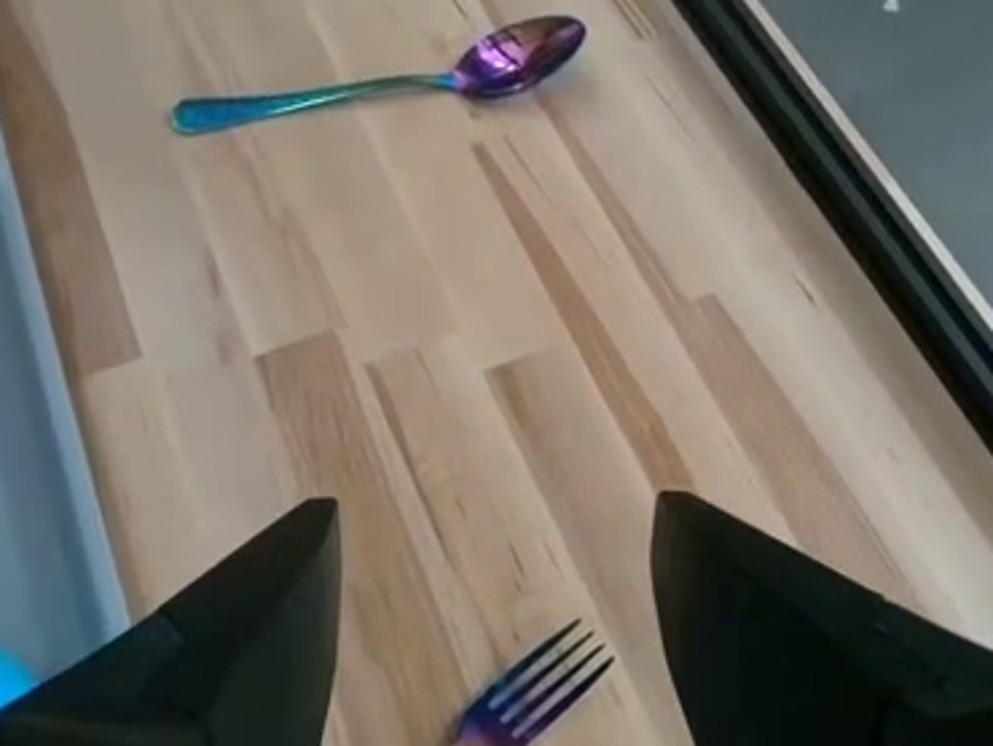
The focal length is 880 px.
Q: Moving the tray at (x=33, y=355) which way, right or left, would make it less off-centre in the picture?
A: right
Q: When adding a border on one side to centre the tray at (x=33, y=355), which side gets the border, right or left?
A: left
